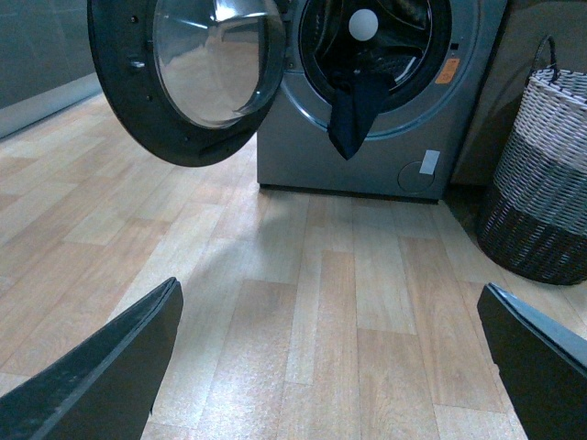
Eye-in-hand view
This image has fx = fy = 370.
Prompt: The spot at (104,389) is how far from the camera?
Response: 6.8 centimeters.

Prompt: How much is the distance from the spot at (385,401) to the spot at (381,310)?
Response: Around 21.8 centimeters.

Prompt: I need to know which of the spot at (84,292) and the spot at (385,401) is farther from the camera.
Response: The spot at (84,292) is deeper.

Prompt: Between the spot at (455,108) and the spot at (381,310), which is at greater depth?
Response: It would be the spot at (455,108).

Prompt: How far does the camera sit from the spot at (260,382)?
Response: That's 64.6 centimeters.

